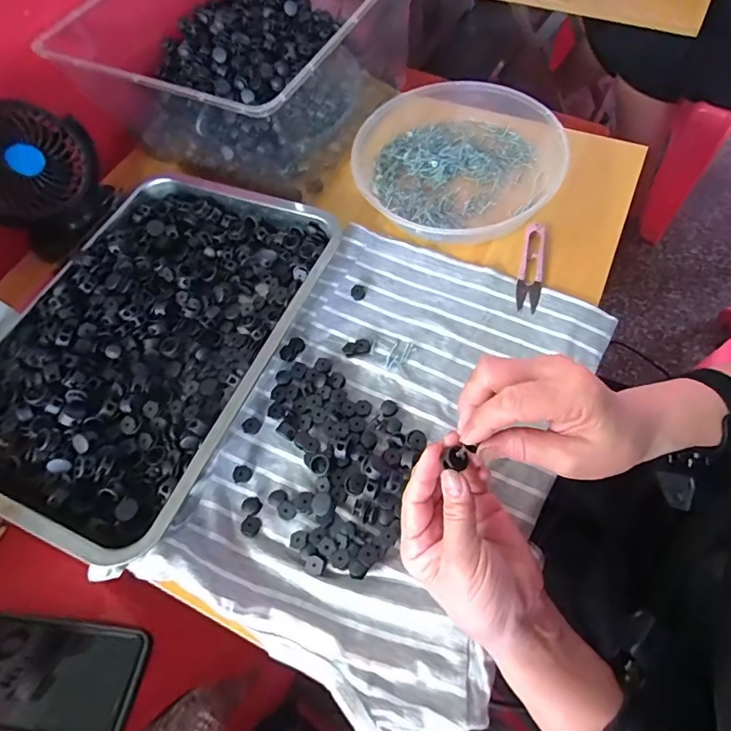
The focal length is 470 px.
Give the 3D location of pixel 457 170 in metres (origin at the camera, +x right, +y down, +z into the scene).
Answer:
(0.105, -0.219, 0.506)

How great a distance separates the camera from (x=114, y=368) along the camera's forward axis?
0.450m

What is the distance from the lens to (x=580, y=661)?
0.298m

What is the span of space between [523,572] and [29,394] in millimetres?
410

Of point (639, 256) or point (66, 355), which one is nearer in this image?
point (66, 355)

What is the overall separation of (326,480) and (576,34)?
1.276 m

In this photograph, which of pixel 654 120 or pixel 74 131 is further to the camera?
pixel 654 120

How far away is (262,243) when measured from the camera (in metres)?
0.507

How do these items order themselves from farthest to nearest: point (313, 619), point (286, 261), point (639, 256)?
point (639, 256) → point (286, 261) → point (313, 619)

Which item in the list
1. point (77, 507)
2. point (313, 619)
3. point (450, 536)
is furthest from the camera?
point (77, 507)

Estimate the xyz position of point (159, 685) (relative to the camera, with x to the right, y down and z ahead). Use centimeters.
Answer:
(-19.7, 31.2, 51.8)

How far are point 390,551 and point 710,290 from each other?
101.9cm

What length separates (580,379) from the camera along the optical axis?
0.881 feet

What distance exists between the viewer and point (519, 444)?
28.7 centimetres

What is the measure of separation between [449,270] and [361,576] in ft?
0.922

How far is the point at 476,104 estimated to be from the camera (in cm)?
53.9

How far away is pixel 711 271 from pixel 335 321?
993 mm

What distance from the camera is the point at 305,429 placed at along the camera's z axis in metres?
0.410

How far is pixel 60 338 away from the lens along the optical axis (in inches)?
17.63

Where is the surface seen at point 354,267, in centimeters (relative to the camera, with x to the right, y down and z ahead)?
(-0.8, -10.1, 48.0)

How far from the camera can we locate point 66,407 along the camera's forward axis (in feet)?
1.380

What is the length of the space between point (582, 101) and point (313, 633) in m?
1.466

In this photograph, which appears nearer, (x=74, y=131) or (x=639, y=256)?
(x=74, y=131)
